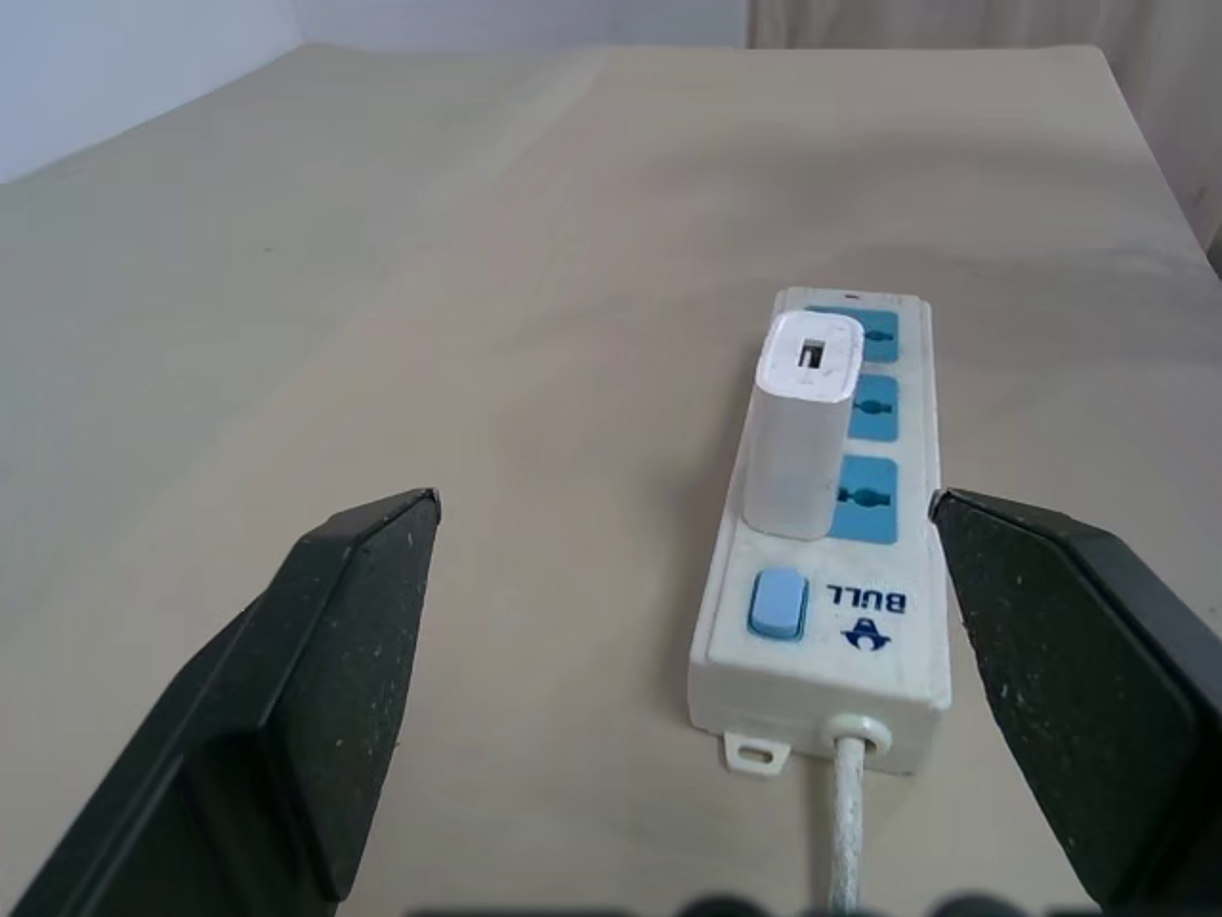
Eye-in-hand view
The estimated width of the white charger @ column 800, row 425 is 0.022 meters.
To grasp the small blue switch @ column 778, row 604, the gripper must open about 0.012 meters.
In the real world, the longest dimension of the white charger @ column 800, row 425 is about 0.053 meters.
